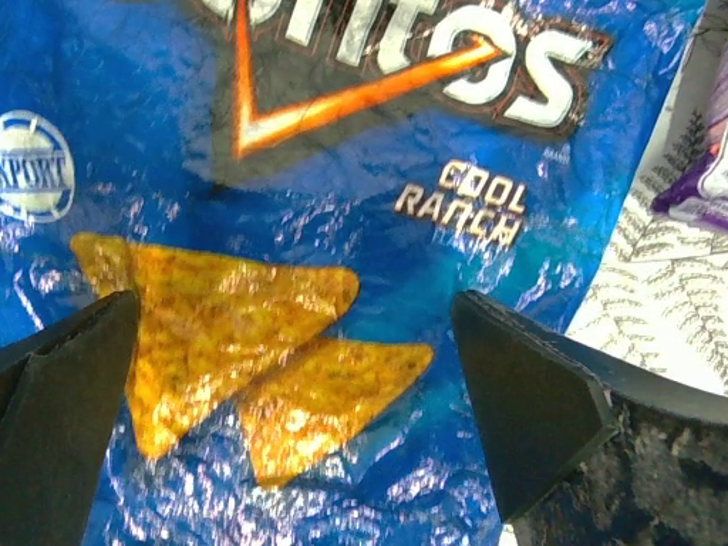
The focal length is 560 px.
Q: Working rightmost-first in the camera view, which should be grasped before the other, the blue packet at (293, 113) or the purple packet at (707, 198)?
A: The purple packet.
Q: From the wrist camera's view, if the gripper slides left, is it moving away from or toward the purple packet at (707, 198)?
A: Away from.
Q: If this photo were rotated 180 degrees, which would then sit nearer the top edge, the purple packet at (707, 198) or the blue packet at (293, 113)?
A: The purple packet.
